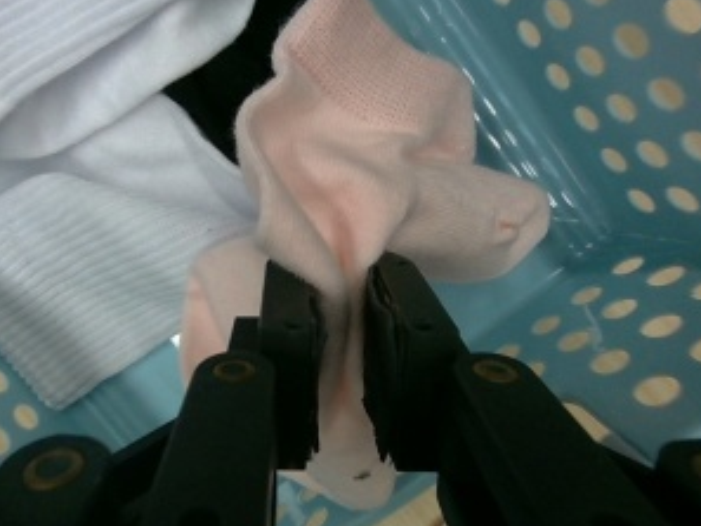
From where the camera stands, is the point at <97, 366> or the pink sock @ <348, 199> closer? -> The pink sock @ <348, 199>
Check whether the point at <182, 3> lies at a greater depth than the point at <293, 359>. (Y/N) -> Y
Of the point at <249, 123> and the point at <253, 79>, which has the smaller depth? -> The point at <249, 123>
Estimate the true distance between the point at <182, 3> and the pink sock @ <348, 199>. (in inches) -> 2.9 inches
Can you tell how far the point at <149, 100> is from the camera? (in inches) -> 5.6 inches
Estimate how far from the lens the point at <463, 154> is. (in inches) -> 5.6 inches
